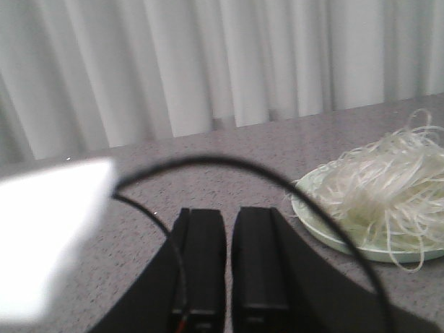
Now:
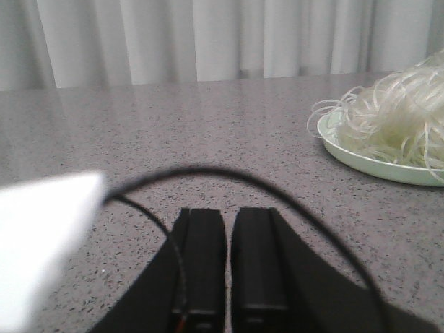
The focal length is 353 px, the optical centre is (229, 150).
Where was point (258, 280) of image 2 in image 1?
on the gripper
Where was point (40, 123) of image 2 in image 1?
hidden
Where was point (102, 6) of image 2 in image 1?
[72, 77]
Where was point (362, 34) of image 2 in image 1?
[323, 75]
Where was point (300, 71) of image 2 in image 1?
[271, 113]
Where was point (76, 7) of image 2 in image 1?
[45, 81]
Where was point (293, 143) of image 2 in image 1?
hidden
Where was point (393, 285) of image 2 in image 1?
out of view
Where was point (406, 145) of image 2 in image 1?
[372, 229]
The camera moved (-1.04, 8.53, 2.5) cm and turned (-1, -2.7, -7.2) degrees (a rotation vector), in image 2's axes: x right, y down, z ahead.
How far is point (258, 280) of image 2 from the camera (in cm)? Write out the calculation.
Same point in image 1: it moves with the camera, so can't triangulate
Depth ≈ 8.4 cm
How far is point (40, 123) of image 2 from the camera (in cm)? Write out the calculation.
Same point in image 1: hidden, so can't triangulate
Depth ≈ 51.2 cm
